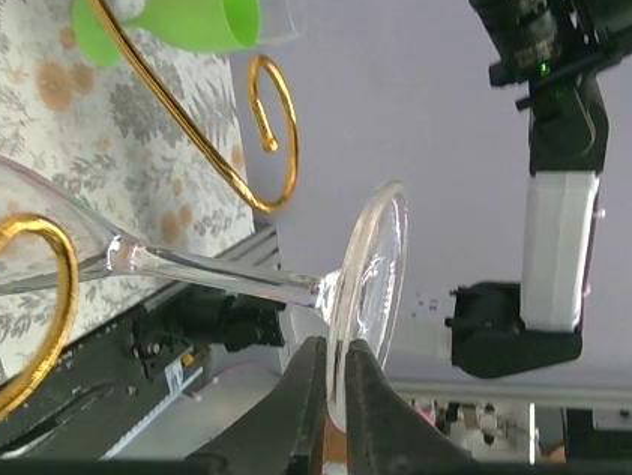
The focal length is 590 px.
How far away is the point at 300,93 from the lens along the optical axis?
948 millimetres

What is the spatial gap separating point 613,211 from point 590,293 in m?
0.133

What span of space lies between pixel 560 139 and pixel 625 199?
0.454 metres

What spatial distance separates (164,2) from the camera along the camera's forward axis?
56.3 cm

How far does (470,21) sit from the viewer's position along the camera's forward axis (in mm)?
837

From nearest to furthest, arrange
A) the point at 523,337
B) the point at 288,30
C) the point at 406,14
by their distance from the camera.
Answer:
the point at 523,337 < the point at 288,30 < the point at 406,14

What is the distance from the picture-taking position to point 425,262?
95.6 cm

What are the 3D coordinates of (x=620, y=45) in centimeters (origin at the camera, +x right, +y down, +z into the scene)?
(21.7, -13.6, 40.9)

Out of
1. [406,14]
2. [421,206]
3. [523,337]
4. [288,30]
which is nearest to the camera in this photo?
[523,337]

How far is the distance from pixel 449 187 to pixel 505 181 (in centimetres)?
8.5

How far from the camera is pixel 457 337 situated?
59.7 cm

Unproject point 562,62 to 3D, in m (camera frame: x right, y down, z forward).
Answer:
(0.183, -0.130, 0.428)

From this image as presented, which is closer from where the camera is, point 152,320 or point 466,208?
point 152,320

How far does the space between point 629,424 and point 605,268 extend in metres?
0.342

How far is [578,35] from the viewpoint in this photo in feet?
1.391

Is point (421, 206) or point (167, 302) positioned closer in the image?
point (167, 302)

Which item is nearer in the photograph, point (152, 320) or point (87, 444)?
point (87, 444)

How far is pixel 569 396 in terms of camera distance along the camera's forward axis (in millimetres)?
918

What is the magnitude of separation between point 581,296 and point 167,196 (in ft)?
1.605

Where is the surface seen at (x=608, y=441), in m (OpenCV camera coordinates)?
(0.537, 0.373, 1.021)

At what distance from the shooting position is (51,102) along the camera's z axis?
0.566 m

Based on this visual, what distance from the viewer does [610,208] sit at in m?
0.837

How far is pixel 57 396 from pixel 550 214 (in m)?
0.476
